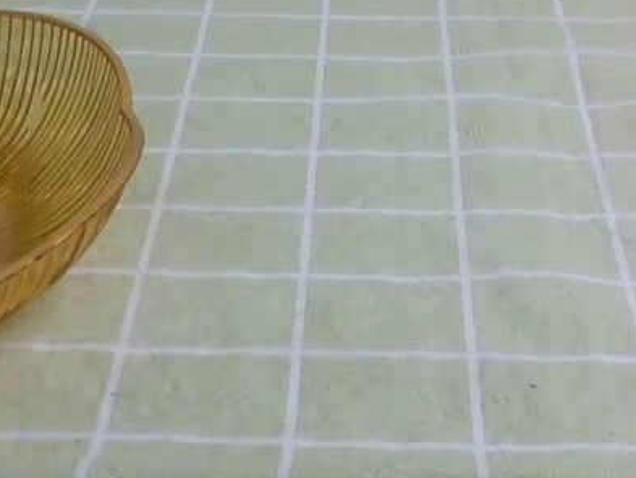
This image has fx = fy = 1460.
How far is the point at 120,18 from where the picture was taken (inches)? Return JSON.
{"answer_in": 24.2}
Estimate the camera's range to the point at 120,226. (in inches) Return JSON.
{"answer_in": 18.4}
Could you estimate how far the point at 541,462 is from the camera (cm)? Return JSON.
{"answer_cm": 36.1}
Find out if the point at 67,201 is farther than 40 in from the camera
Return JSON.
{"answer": false}
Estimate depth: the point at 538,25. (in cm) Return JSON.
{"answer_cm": 60.5}
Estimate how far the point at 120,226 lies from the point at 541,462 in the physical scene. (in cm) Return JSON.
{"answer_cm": 16.9}
